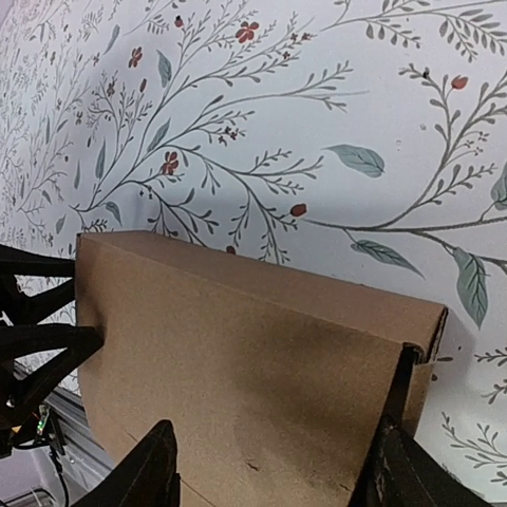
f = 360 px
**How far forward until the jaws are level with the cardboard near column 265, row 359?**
21 millimetres from the fingertips.

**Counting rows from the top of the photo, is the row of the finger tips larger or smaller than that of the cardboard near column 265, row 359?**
The row number is larger for the finger tips.

